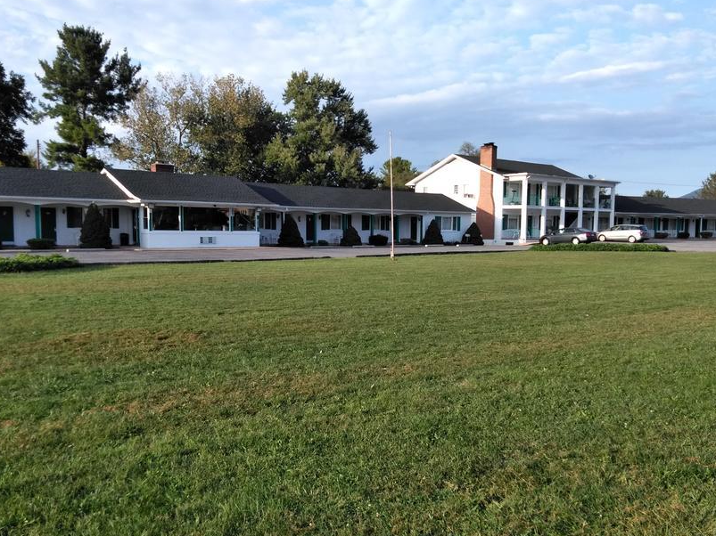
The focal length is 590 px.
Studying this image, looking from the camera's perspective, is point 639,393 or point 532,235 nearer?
point 639,393

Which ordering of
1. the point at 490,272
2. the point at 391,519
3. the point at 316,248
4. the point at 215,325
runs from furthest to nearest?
the point at 316,248
the point at 490,272
the point at 215,325
the point at 391,519

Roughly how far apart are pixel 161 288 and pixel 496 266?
513 inches

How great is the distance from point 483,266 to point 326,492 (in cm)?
1914

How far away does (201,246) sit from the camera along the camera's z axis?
35053 millimetres

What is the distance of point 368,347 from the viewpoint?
749cm

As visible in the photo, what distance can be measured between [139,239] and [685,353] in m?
33.1

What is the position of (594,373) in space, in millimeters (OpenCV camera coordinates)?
(2531, 1134, 6330)

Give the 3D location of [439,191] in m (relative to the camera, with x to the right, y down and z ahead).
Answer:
(7.68, -7.21, 56.27)

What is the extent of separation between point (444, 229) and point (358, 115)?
766 inches

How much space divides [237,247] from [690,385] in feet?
106

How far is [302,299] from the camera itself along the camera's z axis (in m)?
11.7

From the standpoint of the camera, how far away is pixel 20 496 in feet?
11.2

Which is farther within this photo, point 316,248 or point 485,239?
point 485,239

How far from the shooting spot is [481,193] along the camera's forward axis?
52.2 m

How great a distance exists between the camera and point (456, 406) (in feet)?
16.9

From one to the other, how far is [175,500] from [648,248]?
36397mm

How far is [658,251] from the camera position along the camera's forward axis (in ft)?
111

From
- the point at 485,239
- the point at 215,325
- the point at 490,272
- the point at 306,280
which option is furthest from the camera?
the point at 485,239

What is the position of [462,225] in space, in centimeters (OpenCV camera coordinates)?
(908, -368, 5171)

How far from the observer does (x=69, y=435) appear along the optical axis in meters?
4.36

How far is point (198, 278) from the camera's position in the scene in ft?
52.3

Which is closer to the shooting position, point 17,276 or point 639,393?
point 639,393
